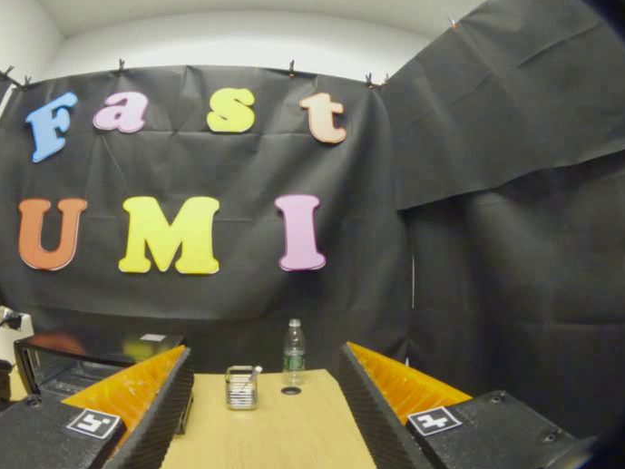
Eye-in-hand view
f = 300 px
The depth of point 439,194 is ninety-four centimetres.
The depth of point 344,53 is one hundred forty-six centimetres.
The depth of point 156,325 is eighty-four centimetres.
